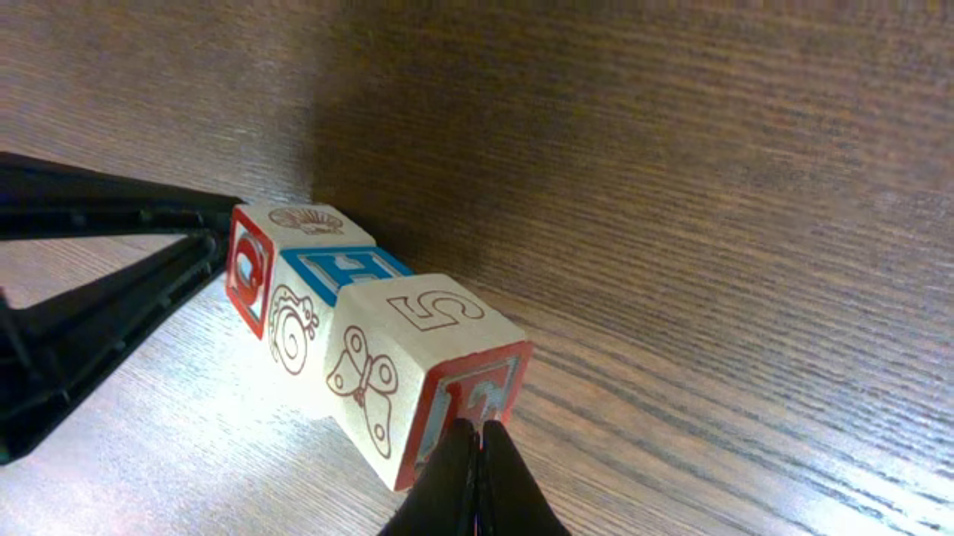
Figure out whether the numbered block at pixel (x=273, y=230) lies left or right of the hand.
left

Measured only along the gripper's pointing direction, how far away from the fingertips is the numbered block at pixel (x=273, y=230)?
about 5.0 cm

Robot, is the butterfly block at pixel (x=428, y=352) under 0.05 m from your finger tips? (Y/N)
Y

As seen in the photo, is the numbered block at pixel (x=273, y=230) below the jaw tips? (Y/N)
N

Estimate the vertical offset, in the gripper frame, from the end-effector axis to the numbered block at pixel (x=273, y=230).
up 2.6 cm

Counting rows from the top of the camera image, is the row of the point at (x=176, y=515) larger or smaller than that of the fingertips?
larger

